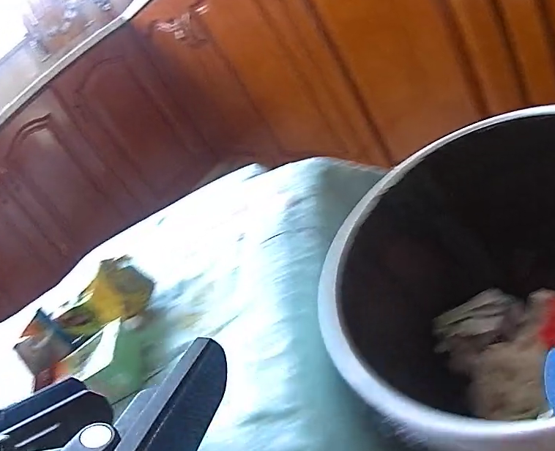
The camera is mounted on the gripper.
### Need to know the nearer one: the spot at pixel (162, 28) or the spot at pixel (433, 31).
spot at pixel (433, 31)

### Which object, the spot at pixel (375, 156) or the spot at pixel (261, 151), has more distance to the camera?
spot at pixel (261, 151)

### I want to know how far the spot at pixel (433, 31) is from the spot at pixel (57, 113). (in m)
1.30

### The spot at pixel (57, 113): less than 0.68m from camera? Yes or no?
no

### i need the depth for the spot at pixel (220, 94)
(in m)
1.34

